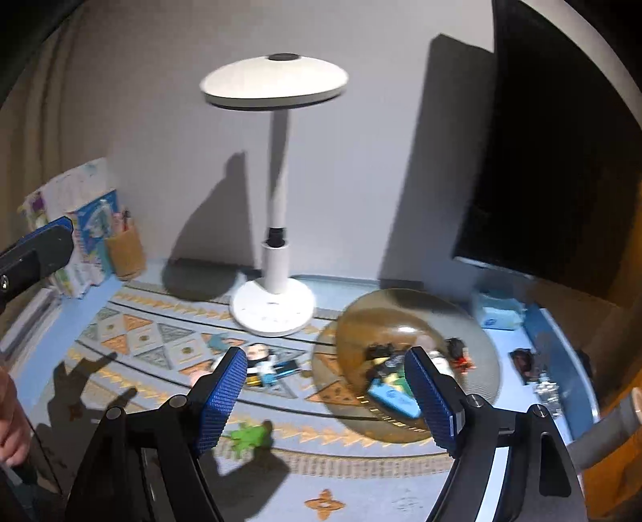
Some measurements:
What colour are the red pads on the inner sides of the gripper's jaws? Blue
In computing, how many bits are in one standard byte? Eight bits
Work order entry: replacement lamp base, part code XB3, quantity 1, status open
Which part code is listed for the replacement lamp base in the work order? XB3
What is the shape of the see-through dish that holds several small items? Round, like a shallow bowl
How far back from the lens is the brown pen cup @ (124, 253)? The brown pen cup @ (124, 253) is at a depth of 17.2 inches.
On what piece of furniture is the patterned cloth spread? Table
